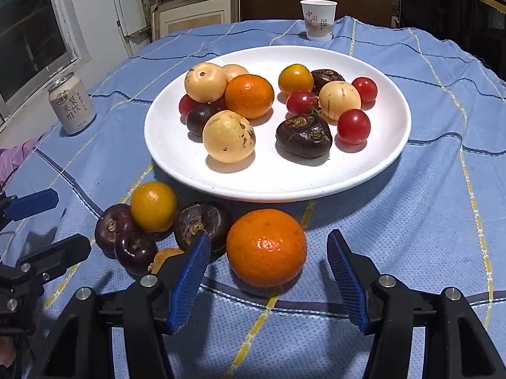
From the white oval plate at pixel [392, 150], is the round orange mandarin at pixel [266, 247] down or up in the frame?
Down.
The round orange mandarin at pixel [266, 247] narrower than 9 centimetres? Write 1 for yes and 0 for no.
1
In image coordinates, is the white oval plate at pixel [392, 150] located right or left of the round orange mandarin at pixel [266, 247]?
Right.
